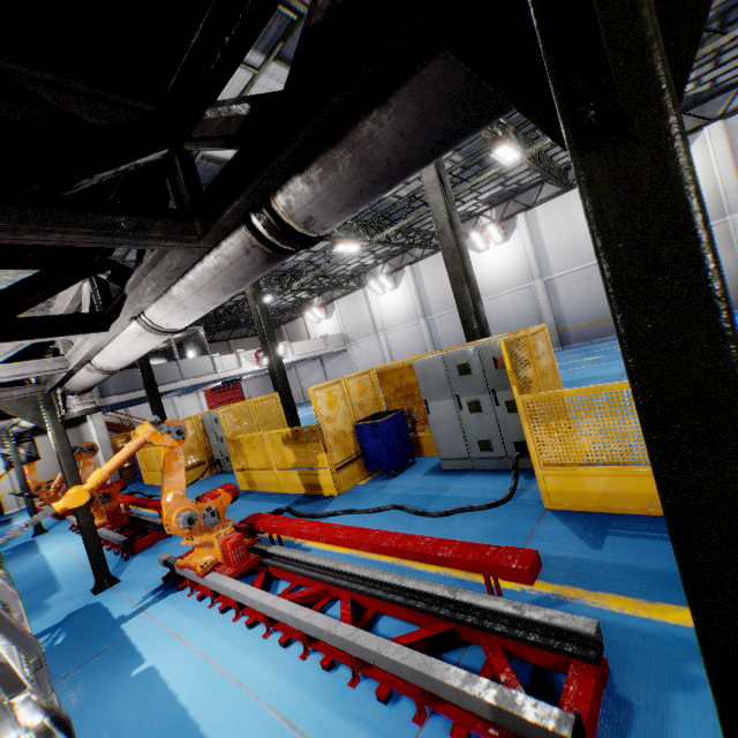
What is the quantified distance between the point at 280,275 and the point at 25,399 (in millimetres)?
18751

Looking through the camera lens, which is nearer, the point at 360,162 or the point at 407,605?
the point at 360,162

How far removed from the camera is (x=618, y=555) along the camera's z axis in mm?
3564

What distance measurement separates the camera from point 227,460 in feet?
42.1

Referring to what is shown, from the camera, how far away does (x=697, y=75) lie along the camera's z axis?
13570 millimetres

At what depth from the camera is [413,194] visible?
651 inches

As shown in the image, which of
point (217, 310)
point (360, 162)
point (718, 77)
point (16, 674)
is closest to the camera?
point (360, 162)

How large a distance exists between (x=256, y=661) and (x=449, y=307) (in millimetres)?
23369

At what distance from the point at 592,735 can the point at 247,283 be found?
3.43 metres

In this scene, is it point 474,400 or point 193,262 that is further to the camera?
point 474,400

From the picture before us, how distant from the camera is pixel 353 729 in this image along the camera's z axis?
261cm

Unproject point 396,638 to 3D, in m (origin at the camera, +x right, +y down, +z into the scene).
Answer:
(0.23, 2.26, 3.09)

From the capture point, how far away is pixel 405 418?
851cm

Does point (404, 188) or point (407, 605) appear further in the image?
point (404, 188)

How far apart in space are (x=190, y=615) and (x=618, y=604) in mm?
4717

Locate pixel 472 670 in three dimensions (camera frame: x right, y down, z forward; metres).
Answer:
(0.78, 2.29, 2.80)

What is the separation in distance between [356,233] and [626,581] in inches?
725

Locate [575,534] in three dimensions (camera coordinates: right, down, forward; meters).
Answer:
(2.28, 1.82, 4.06)

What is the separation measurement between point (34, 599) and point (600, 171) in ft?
32.1

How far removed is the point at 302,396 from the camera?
36906 millimetres

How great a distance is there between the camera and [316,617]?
10.8 ft

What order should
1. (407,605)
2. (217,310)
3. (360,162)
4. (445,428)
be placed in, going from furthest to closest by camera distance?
(217,310) > (445,428) > (407,605) > (360,162)

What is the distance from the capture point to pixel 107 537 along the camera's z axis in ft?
25.9
